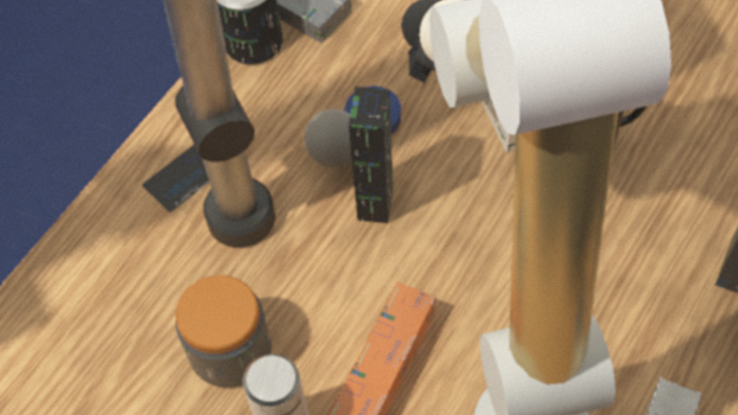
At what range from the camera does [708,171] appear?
1.291 meters

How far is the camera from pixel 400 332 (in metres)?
1.158

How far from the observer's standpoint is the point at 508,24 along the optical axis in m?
0.676

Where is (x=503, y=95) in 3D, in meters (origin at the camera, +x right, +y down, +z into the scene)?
(0.085, -0.071, 0.719)

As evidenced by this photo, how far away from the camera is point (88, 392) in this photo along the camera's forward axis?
1.178 m

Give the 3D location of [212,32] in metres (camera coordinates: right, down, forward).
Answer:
(-0.136, -0.151, 0.986)

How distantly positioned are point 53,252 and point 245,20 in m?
0.346

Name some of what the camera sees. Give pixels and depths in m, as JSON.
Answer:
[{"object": "jar", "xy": [222, 329], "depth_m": 1.102}]

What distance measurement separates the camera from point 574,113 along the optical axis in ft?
2.297

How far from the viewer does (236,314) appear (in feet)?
3.643

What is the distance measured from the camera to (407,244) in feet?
4.122

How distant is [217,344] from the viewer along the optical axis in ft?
3.588
